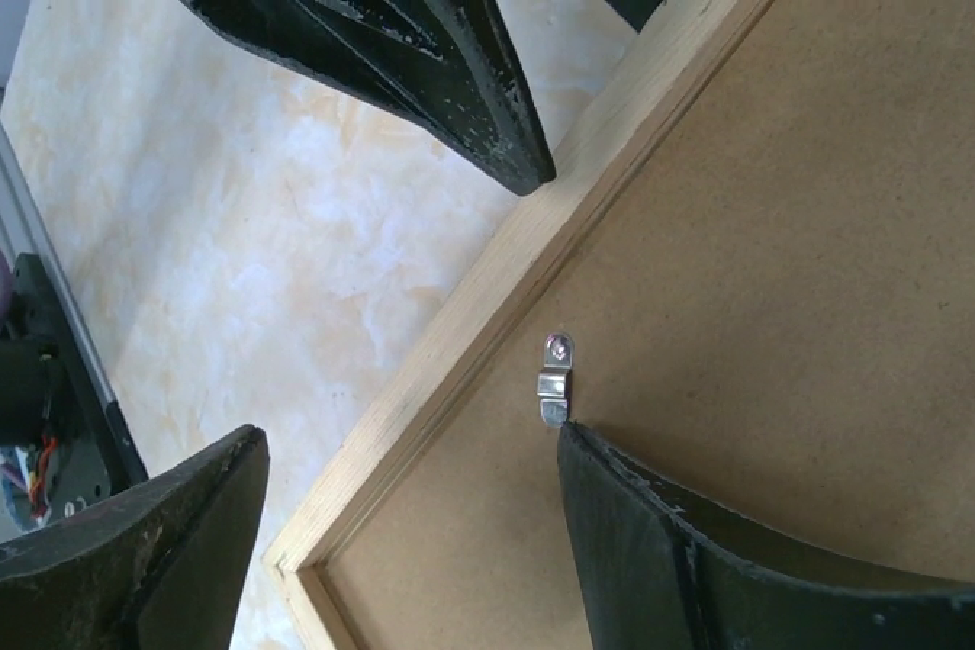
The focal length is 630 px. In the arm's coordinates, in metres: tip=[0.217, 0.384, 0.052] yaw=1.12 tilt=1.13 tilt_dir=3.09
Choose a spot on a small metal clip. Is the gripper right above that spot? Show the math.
Small metal clip: pixel (559, 347)
Spot straight below the gripper: (480, 437)
Error right in the image ≈ 0.024 m
Error up in the image ≈ 0.023 m
Image right, in the arm's axes = (cos(yaw), sin(yaw)) = (cos(1.12), sin(1.12)) = (0.436, 0.900)
Image up, in the arm's axes = (-sin(yaw), cos(yaw)) = (-0.900, 0.436)
Move = error right × image right + error up × image up = 0.024 × (0.436, 0.900) + 0.023 × (-0.900, 0.436) = (-0.010, 0.032) m
Target = tip + move = (0.217, 0.384) + (-0.010, 0.032) = (0.207, 0.416) m
Length of the move = √((-0.010)² + 0.032²) = 0.034 m
Lined up (within 0.02 m)? 0.034 ≥ 0.02, so no
